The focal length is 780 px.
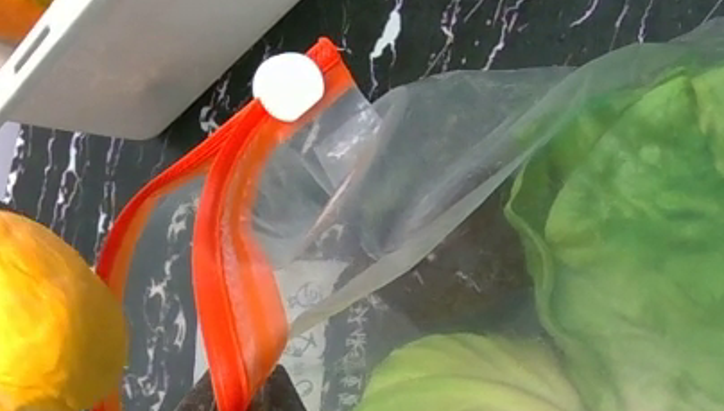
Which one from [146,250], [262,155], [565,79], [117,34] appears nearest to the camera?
[262,155]

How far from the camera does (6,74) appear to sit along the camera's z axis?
0.410 m

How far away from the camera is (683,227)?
316 millimetres

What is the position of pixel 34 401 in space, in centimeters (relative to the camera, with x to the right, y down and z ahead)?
(-7.1, 4.2, 15.8)

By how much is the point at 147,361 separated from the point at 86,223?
5.32 inches

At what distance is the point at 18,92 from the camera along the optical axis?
0.405 meters

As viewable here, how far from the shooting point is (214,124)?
521 millimetres

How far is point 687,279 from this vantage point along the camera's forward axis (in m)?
0.311

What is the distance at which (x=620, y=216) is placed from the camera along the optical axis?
0.322 m

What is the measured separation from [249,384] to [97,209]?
1.647 feet

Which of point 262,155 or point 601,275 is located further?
point 601,275

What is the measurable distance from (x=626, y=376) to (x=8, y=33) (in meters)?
0.412

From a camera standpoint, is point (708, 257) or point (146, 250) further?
point (146, 250)

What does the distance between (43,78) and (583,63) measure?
0.282 m

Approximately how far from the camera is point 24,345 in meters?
0.155

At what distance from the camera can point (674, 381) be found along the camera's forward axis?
0.991ft

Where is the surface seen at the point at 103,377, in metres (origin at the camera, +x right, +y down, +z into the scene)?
(-0.061, 0.040, 0.173)

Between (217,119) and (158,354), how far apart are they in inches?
6.51

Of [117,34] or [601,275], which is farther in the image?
[117,34]

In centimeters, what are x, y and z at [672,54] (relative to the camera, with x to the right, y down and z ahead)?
(12.5, -6.0, 33.9)

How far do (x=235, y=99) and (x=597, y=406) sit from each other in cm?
31.0

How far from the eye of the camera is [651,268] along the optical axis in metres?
0.315

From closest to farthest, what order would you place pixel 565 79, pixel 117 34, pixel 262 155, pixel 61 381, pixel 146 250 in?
pixel 61 381 → pixel 262 155 → pixel 565 79 → pixel 117 34 → pixel 146 250
